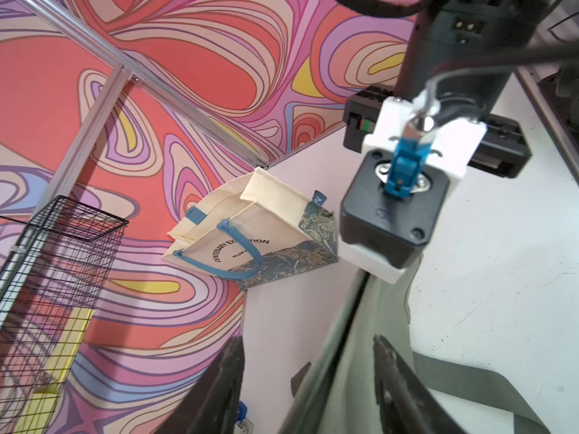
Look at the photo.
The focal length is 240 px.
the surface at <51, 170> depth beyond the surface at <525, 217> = 15.7 centimeters
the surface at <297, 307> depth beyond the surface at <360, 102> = 43.1 centimeters
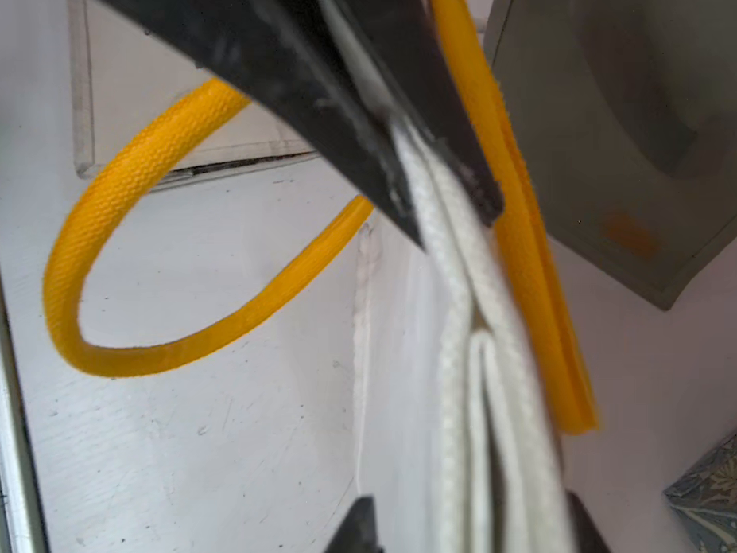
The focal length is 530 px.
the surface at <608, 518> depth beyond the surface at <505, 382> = 32.2 centimeters
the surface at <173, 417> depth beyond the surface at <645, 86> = 10.8 centimeters
